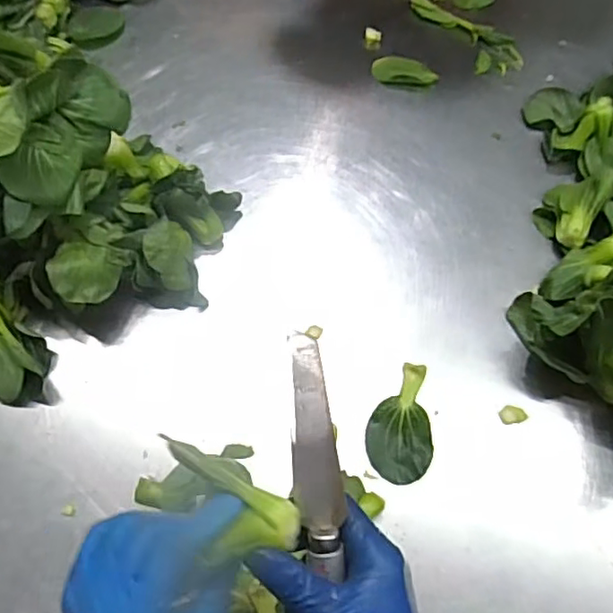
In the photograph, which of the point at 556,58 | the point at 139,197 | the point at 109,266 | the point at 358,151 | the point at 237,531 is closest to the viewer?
the point at 237,531

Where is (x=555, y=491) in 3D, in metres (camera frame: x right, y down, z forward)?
(0.203, 0.151, 0.480)

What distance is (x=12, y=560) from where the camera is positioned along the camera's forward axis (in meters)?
0.449

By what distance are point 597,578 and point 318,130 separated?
1.601ft

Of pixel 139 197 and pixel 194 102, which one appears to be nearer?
pixel 139 197

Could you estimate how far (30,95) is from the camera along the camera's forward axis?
437mm

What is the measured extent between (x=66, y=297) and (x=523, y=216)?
0.441 meters

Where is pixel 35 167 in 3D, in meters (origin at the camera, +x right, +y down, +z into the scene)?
(-0.206, -0.106, 0.451)

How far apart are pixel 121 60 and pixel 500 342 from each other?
51.3cm

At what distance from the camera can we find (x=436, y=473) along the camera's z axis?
0.489 metres

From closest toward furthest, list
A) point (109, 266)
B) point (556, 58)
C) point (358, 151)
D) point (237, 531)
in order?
point (237, 531), point (109, 266), point (358, 151), point (556, 58)

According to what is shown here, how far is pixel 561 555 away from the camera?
1.514 feet

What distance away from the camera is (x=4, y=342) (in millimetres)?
492

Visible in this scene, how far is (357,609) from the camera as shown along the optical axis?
0.289 metres

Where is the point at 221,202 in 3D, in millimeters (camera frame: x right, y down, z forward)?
(-82, -100, 571)

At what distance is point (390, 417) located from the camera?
1.654ft

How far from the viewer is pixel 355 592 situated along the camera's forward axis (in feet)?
0.959

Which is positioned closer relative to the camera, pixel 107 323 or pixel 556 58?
pixel 107 323

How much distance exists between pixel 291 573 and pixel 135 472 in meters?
0.240

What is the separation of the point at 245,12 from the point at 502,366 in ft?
1.653

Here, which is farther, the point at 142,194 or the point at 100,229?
the point at 142,194

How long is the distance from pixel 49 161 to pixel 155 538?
30.7cm

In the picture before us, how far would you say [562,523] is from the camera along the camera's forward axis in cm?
46.9
